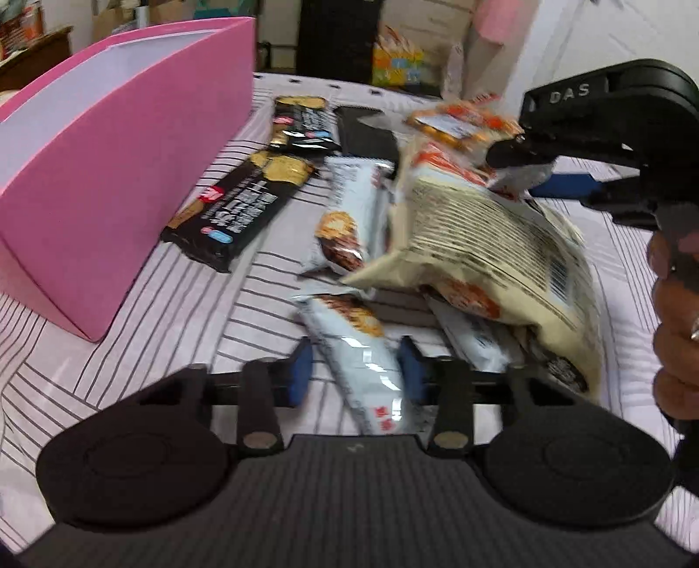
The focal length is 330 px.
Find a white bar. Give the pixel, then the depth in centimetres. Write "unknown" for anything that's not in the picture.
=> (356, 345), 14 centimeters
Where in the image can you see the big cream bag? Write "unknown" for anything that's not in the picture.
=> (485, 245)
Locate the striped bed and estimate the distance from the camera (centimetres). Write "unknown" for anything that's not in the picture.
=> (183, 315), 16 centimeters
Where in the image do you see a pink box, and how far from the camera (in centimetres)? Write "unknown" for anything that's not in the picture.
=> (109, 174), 13 centimeters
